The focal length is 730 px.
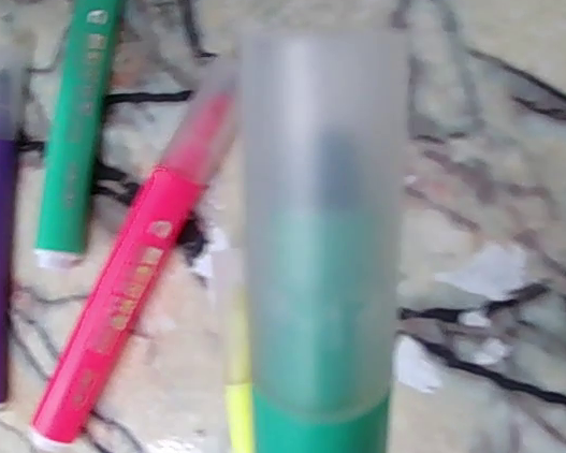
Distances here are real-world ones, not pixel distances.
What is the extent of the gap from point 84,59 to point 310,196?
18.2 cm

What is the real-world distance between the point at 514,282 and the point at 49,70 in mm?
173

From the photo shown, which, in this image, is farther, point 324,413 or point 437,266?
point 437,266

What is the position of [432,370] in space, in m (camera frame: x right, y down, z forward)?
(0.037, 0.036, 0.175)

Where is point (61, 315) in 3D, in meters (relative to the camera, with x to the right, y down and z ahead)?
(-0.073, 0.029, 0.228)

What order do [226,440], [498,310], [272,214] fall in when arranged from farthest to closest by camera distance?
[226,440], [498,310], [272,214]

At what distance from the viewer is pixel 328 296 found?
63 millimetres

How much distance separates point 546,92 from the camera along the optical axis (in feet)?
0.56

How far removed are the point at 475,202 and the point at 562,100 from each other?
34 mm

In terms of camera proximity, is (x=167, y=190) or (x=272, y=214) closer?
(x=272, y=214)

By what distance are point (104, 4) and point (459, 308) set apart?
0.15 meters

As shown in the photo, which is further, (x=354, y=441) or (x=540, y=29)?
(x=540, y=29)

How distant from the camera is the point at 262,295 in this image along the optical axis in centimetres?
6.6

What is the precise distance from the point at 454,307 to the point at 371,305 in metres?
0.12

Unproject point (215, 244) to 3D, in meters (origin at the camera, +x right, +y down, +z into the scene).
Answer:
(-0.019, 0.005, 0.206)

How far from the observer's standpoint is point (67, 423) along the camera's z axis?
21.0 cm

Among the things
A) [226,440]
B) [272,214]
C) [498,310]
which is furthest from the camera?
[226,440]

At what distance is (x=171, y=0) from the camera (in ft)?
0.74

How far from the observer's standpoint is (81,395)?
0.686 ft

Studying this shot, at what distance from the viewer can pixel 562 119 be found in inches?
6.59

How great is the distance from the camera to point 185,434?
0.667 ft

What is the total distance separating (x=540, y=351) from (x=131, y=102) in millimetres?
144

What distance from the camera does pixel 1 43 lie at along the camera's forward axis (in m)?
0.26
